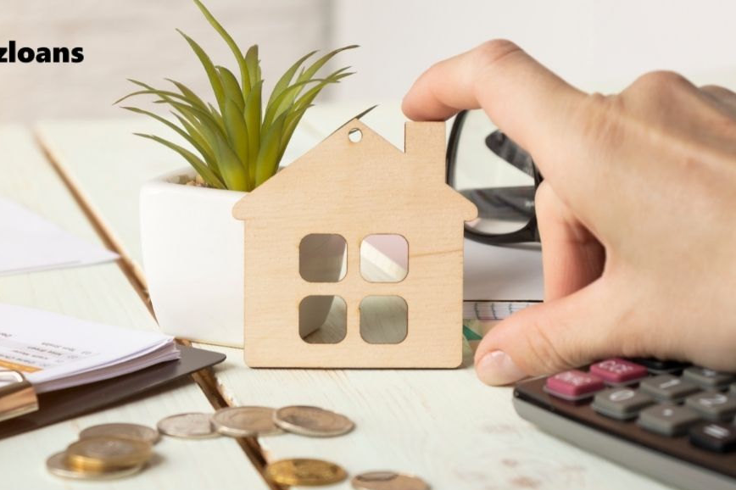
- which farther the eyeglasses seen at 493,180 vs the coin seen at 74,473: eyeglasses
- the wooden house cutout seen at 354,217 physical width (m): 0.081
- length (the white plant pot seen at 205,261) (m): 0.067
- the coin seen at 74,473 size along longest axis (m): 0.024
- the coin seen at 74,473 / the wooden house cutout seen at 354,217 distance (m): 0.123
